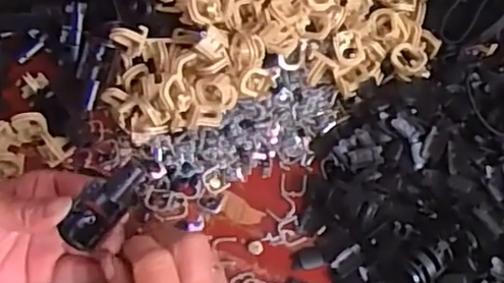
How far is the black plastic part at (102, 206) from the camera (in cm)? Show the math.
Opposite edges: (139, 161), (68, 245)
True size: about 6.1 cm
Size in pixels = sqrt((139 - 68)^2 + (245 - 161)^2) = 110 px
Focal length: about 610 px
Depth = focal length * true size / size in pixels = 610 * 6.1 / 110 = 33.8 cm
